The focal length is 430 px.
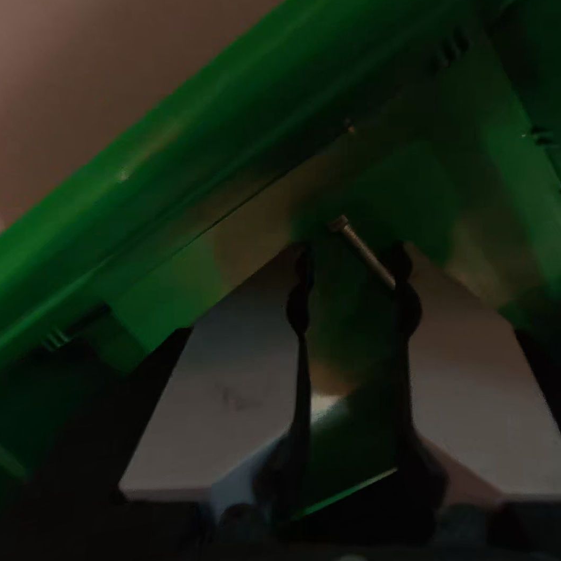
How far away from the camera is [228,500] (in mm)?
66

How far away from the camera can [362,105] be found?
113mm

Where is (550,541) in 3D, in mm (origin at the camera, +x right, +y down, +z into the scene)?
(36, 35, 51)

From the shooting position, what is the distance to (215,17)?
0.451ft

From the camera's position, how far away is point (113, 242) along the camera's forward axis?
77mm

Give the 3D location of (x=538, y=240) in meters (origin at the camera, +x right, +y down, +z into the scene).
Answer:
(0.093, -0.015, 0.139)

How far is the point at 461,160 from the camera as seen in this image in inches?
5.34

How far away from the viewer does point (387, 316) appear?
16.2 cm

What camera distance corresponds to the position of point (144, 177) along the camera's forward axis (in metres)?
0.056

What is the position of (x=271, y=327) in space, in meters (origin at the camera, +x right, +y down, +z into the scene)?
(-0.001, 0.010, 0.096)

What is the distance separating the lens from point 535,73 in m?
0.106

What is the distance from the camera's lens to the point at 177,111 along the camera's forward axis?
0.051 metres
